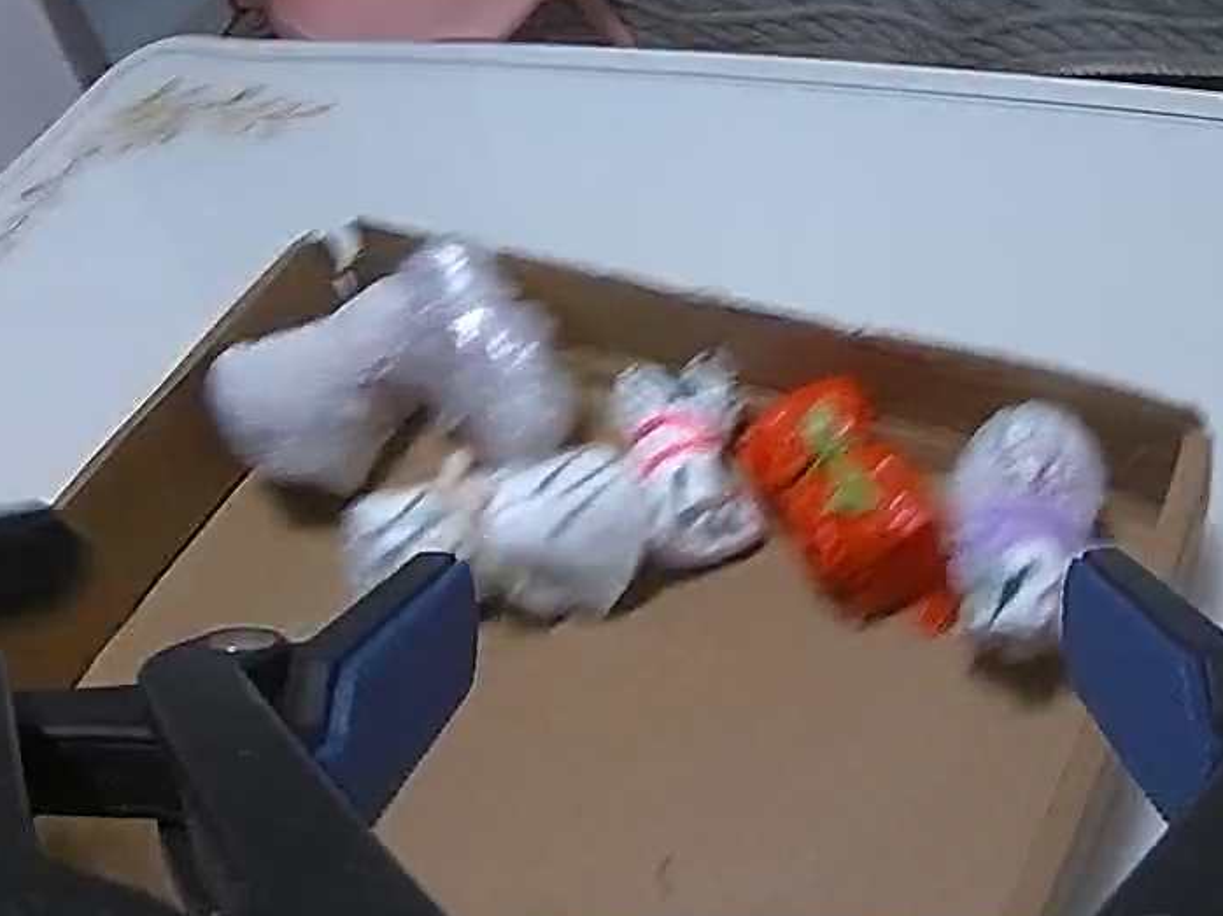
1. Which side of the orange packet at 845,496 would you tap to send it away from the middle of the picture, right or left?
left
2. Would a gripper entering from the right border of the photo reach the purple-white toy sooner than one entering from the left border?
yes
